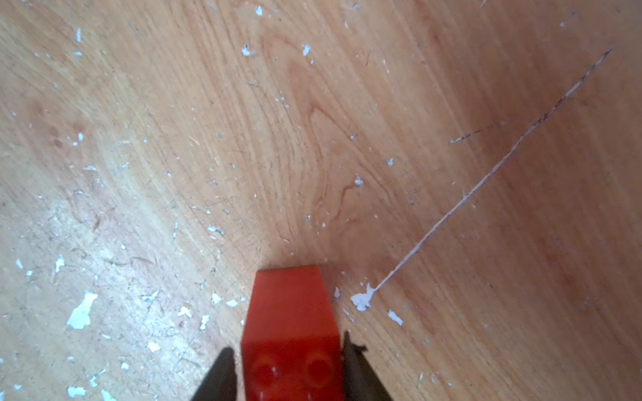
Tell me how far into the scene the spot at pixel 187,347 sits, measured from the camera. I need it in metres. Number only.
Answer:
0.143
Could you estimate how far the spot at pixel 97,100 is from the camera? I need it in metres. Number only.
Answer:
0.123
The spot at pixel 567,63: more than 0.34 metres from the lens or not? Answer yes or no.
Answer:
No
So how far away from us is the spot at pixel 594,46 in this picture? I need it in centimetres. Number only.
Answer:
16.5
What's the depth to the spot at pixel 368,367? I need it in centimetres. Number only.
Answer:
8.5
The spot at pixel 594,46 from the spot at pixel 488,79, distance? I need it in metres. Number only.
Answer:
0.059
